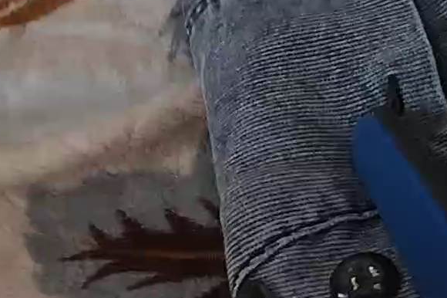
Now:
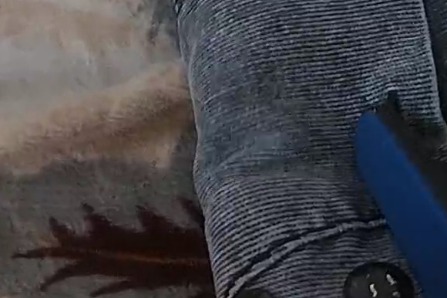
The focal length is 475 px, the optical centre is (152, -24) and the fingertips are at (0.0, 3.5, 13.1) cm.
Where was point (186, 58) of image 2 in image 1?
[198, 73]
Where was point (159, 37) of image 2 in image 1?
[178, 58]
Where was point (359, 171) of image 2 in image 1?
[355, 167]
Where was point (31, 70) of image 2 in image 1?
[66, 96]
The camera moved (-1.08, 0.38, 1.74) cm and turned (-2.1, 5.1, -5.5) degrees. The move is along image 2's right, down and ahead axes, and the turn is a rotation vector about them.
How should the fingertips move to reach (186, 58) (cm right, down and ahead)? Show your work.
Match in image 1: (198, 73)
Lens distortion: small
Without the rotation = (198, 73) rotated by (2.1, -5.1, 5.5) degrees = (147, 57)
Parallax in x = 147 - 186 = -39 px
Pixels from centre = 147 - 152 = -5 px
Depth = (focal length * move right - pixels from centre * move ahead) / parallax = (475 * (-1.08) - (-5) * 1.74) / (-39) = (-513 - (-8.7)) / (-39) = -504.3 / (-39) = 12.9 cm
Right of the camera = (x - centre x) * depth / focal length = (186 - 152) * 12.9 / 475 = 0.9 cm
Down from the camera = (y - centre y) * depth / focal length = (58 - (-24)) * 12.9 / 475 = 2.2 cm
From the fingertips = (right, down, depth) - fingertips = (0.9, 2.2, 12.9) - (0.0, 3.5, 13.1) = (0.9, -1.3, -0.2) cm
Between the fingers? maybe
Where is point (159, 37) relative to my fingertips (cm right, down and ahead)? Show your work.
Match in image 1: (178, 58)
Lens distortion: small
Without the rotation = (178, 58) rotated by (2.1, -5.1, 5.5) degrees = (129, 40)
Parallax in x = 129 - 159 = -30 px
Pixels from centre = 129 - 152 = -23 px
Depth = (focal length * move right - pixels from centre * move ahead) / parallax = (475 * (-1.08) - (-23) * 1.74) / (-30) = (-513 - (-40.02)) / (-30) = -472.98 / (-30) = 15.8 cm
Right of the camera = (x - centre x) * depth / focal length = (159 - 152) * 15.8 / 475 = 0.2 cm
Down from the camera = (y - centre y) * depth / focal length = (37 - (-24)) * 15.8 / 475 = 2.0 cm
From the fingertips = (right, down, depth) - fingertips = (0.2, 2.0, 15.8) - (0.0, 3.5, 13.1) = (0.2, -1.5, 2.7) cm
Between the fingers? no
